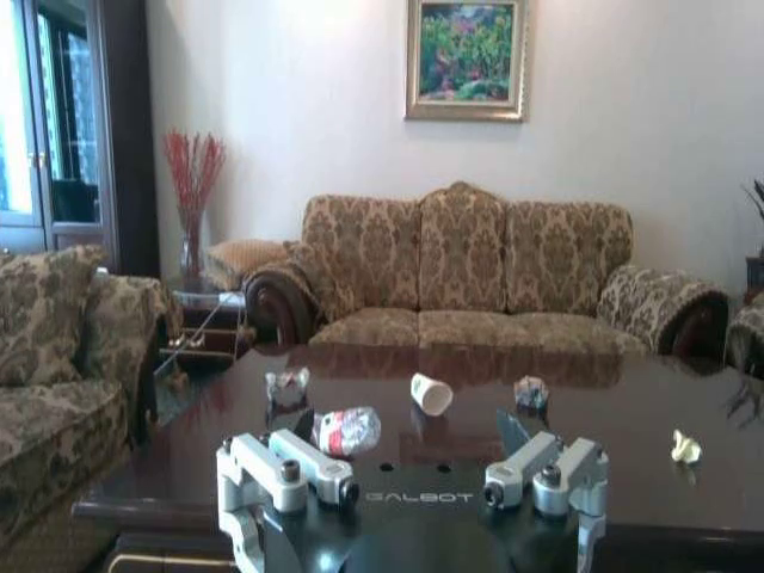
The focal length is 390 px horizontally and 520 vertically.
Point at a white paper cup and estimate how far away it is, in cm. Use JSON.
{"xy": [433, 394], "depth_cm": 95.1}
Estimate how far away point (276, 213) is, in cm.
273.9
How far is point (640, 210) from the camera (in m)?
2.599
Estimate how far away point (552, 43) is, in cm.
254.2
